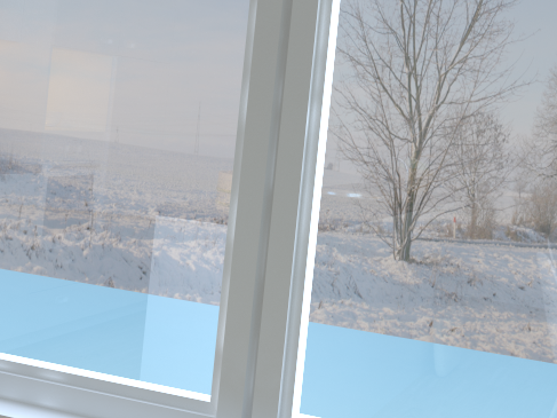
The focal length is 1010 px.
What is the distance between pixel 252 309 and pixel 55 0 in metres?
0.95

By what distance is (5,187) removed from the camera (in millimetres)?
2704

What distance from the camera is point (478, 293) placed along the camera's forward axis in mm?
2240

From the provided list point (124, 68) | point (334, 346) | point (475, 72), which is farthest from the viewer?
point (124, 68)

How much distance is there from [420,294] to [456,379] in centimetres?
20

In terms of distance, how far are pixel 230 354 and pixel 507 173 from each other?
78 cm

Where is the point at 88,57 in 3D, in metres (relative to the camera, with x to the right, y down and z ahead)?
(-0.48, -0.38, 2.59)

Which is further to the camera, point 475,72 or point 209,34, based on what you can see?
point 209,34

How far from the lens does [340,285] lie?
93.1 inches

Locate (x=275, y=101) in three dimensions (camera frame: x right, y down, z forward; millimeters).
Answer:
(-8, -253, 2380)

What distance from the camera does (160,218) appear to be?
253cm

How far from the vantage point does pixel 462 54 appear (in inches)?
87.5

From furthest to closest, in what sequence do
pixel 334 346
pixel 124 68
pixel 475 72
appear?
pixel 124 68 → pixel 334 346 → pixel 475 72

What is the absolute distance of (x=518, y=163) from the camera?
86.1 inches

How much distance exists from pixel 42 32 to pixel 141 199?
0.52 meters

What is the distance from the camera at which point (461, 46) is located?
2221 millimetres

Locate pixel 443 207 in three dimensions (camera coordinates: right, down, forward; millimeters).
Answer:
(369, -2, 2259)

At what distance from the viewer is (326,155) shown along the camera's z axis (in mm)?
2357

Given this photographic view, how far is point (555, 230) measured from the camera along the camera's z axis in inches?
85.3

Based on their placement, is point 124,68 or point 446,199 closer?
point 446,199

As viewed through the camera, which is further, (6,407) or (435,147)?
(6,407)

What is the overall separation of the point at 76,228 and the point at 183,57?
52 centimetres

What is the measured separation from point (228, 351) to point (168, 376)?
0.19m
